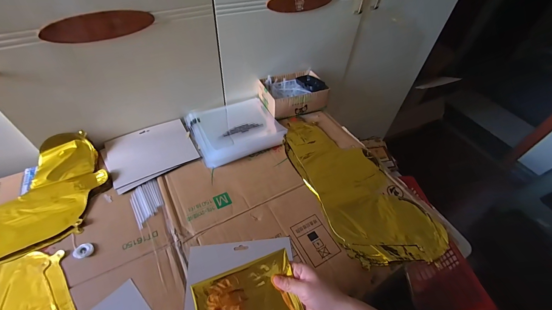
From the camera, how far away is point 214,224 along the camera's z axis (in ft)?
1.693

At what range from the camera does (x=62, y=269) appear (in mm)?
442

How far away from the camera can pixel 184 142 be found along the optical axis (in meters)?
0.660

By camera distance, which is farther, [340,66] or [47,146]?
[340,66]

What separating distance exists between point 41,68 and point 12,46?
0.052 meters

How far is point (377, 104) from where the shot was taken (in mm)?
1317

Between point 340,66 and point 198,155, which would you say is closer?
point 198,155

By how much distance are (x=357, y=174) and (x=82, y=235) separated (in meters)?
0.614

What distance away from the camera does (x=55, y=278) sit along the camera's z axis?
433 millimetres

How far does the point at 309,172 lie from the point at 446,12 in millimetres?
956

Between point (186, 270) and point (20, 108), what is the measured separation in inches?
18.45

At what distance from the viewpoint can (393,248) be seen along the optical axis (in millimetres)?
516

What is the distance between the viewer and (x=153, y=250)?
1.559 feet

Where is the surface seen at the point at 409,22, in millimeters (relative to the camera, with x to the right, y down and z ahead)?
(582, -576, 1087)

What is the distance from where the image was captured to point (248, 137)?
681 millimetres

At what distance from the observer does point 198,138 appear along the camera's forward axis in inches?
25.99

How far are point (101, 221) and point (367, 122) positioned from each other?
123.1 centimetres

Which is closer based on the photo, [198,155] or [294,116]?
[198,155]

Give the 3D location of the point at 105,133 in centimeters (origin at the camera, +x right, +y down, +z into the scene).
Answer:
(-43.0, -5.5, 62.8)

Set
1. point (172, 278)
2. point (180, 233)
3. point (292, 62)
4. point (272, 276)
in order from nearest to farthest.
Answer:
1. point (272, 276)
2. point (172, 278)
3. point (180, 233)
4. point (292, 62)

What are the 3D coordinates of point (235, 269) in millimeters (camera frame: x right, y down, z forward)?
(-62, 176, 383)

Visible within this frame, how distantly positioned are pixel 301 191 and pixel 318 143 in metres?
0.167

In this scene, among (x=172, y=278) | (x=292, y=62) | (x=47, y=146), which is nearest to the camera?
(x=172, y=278)
